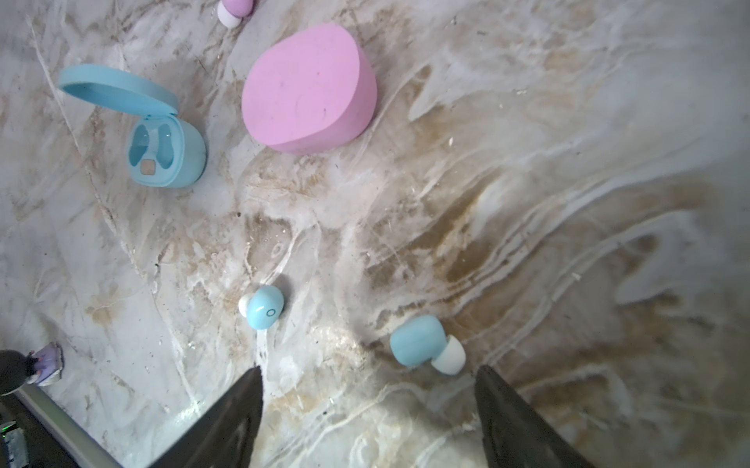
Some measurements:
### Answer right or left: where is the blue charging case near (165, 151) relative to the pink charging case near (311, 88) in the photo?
Left.

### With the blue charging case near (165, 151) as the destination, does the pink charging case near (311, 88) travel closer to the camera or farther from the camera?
Farther.

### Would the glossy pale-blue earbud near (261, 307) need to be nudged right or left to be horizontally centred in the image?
Right.

